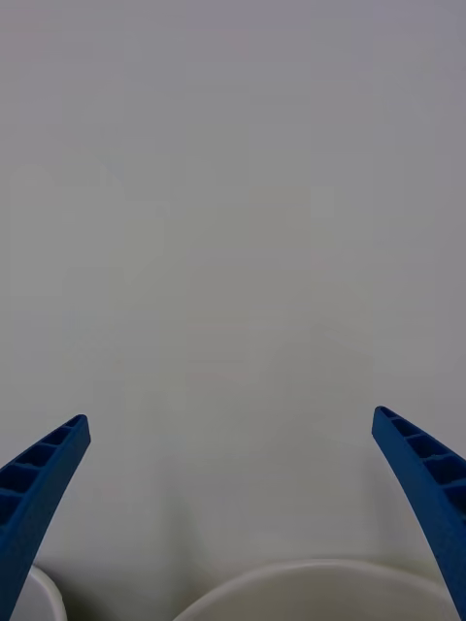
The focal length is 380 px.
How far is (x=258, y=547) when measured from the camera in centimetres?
20.0

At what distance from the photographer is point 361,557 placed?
191 millimetres

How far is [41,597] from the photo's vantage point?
0.212 meters

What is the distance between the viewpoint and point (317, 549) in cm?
19.5

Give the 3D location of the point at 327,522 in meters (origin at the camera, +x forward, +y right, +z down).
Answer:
(0.194, 0.049, 0.109)

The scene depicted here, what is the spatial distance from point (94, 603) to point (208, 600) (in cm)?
7.9

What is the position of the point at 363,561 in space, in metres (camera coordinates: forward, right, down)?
(0.190, 0.067, 0.126)

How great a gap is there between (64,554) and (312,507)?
14.8 cm

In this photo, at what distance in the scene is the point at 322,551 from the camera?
19.4 cm

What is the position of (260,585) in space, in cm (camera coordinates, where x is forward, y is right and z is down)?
(19.2, 1.5, 14.0)

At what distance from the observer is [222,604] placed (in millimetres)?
190

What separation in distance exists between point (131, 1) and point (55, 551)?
0.309 meters

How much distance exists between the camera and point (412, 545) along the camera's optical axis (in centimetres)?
18.8

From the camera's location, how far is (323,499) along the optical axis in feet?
0.638

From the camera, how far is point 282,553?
0.198m
